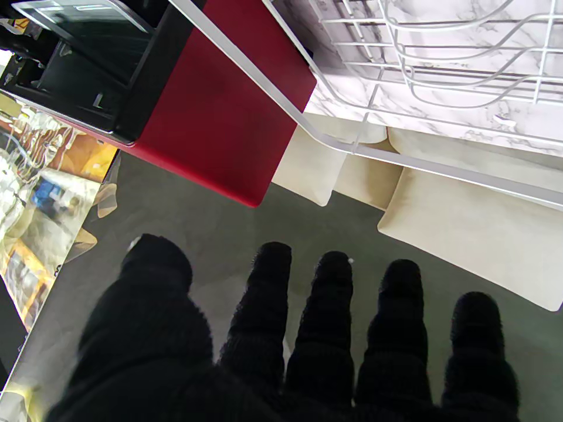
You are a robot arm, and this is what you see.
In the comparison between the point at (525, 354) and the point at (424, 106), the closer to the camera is the point at (424, 106).
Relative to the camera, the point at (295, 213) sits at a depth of 68.9 cm.
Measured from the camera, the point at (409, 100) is 37.4 cm away.
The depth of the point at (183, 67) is 27.5 cm.
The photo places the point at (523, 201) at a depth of 46.8 cm.
